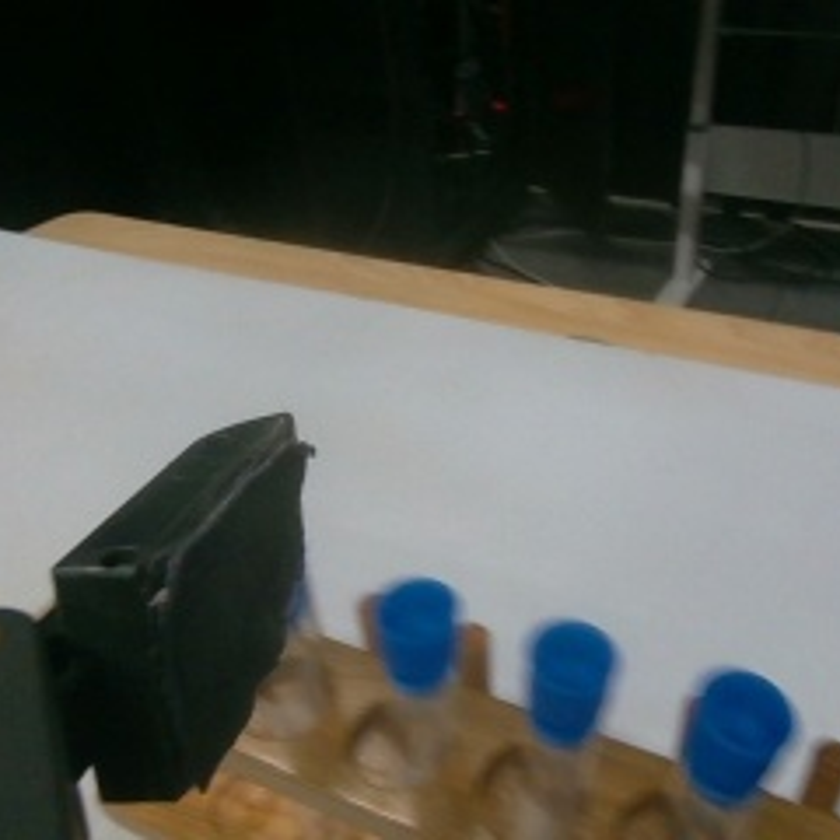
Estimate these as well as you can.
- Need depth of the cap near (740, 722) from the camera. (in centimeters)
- About 12.2 cm
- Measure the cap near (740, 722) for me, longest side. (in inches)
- About 0.9 in
